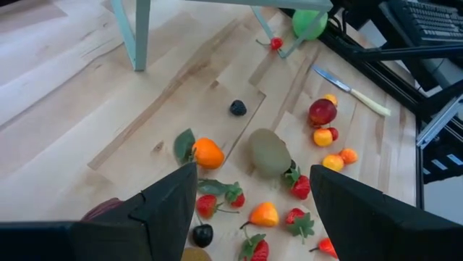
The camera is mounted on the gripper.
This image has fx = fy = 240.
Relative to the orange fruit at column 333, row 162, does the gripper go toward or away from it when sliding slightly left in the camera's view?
Away from
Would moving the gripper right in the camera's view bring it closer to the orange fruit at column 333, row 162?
Yes
